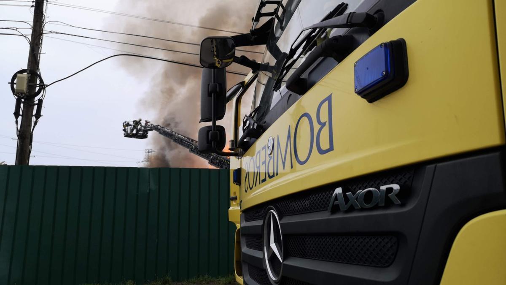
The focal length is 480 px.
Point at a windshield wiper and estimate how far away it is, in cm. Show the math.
Location: (334, 24)
Opposite edges: (273, 86), (382, 12)
Size in the image = sqrt((382 - 273)^2 + (86 - 12)^2) = 132 px
Real size: about 55.2 cm
Distance from the camera = focal length * real size / size in the image = 480 * 55.2 / 132 = 200.7 cm
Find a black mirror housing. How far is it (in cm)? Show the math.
Location: (207, 90)
Opposite edges: (210, 121), (215, 69)
Size in the image = sqrt((215 - 210)^2 + (121 - 69)^2) = 52 px
Real size: about 37.0 cm
Distance from the camera = focal length * real size / size in the image = 480 * 37.0 / 52 = 341.5 cm
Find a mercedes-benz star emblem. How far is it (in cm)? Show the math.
Location: (273, 246)
Opposite edges: (270, 207), (275, 283)
Size in the image = sqrt((275 - 270)^2 + (283 - 207)^2) = 76 px
Real size: about 42.5 cm
Distance from the camera = focal length * real size / size in the image = 480 * 42.5 / 76 = 268.4 cm
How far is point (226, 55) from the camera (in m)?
3.24
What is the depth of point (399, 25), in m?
1.88
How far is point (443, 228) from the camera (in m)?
1.71
